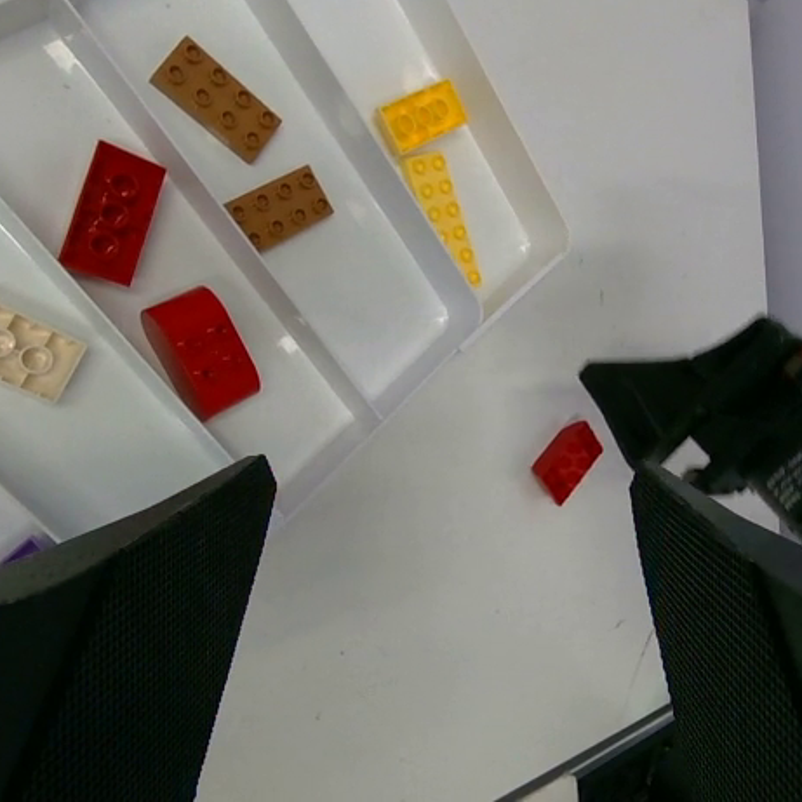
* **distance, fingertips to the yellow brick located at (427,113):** 35.0 cm
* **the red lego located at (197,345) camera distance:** 32.9 cm
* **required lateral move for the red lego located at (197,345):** left
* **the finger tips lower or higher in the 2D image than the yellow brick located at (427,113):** lower
